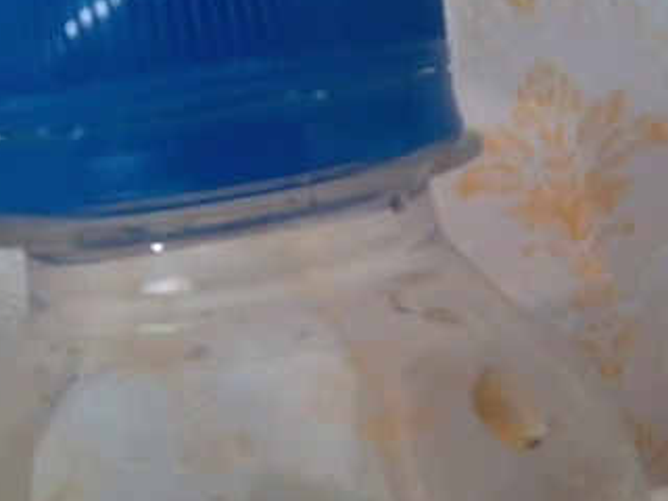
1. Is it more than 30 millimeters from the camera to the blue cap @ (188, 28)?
yes
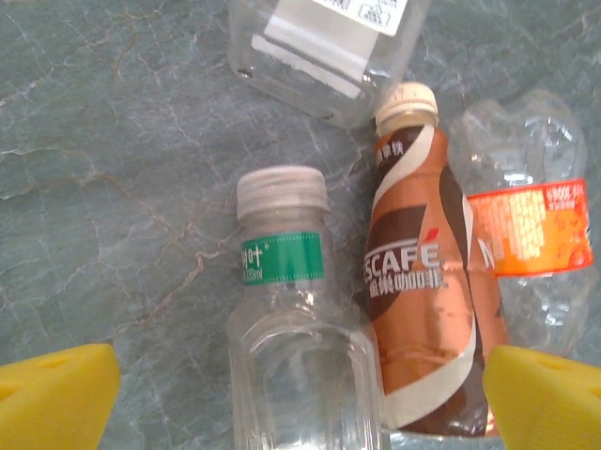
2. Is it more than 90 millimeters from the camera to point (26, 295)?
yes
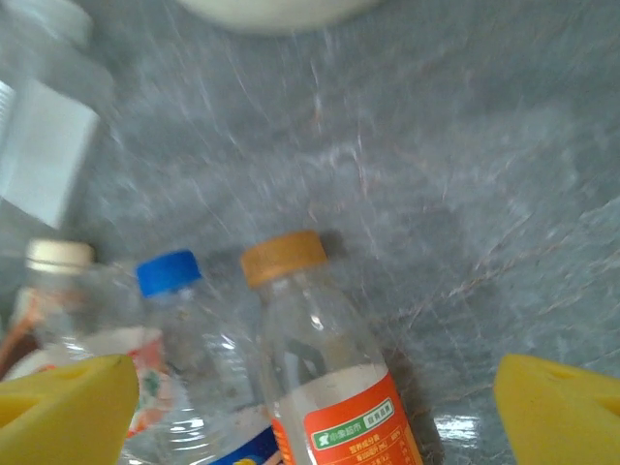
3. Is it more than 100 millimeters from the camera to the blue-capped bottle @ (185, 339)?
yes
